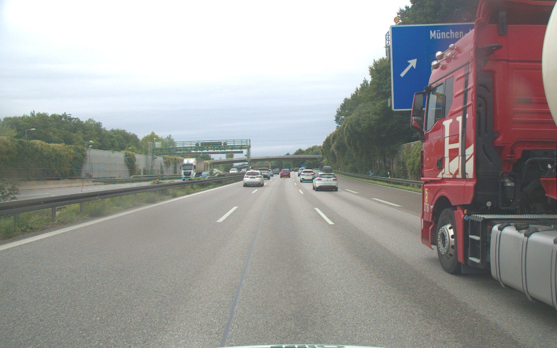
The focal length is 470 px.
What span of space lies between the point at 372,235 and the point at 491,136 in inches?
223

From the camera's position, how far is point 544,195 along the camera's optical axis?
5501 mm

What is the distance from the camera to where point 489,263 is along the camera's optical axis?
5.99 m

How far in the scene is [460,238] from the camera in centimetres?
709

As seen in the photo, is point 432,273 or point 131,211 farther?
point 131,211

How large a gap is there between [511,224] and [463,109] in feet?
7.48

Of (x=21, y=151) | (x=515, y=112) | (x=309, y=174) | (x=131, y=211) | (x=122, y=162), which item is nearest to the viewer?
(x=515, y=112)

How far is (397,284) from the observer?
254 inches

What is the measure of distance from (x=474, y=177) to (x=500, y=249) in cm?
118

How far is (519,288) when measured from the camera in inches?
225

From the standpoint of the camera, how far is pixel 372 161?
237 ft

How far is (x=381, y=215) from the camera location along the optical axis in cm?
1664

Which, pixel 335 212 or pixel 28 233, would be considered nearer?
pixel 28 233

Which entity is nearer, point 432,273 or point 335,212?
point 432,273

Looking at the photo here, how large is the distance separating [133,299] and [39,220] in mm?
9249

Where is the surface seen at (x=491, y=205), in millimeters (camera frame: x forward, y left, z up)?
(5857, -2611, -407)

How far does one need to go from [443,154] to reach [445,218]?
1007 mm

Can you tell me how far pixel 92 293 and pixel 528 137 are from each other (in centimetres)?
564

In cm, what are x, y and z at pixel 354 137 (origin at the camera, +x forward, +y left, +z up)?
(7482, -1135, 506)

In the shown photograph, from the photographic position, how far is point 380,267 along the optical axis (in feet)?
25.0

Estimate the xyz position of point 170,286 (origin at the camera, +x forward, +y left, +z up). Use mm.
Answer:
(6297, 1509, -1478)

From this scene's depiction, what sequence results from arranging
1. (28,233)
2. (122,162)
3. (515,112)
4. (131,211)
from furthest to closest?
(122,162) > (131,211) > (28,233) > (515,112)

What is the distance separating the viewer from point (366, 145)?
7146 centimetres
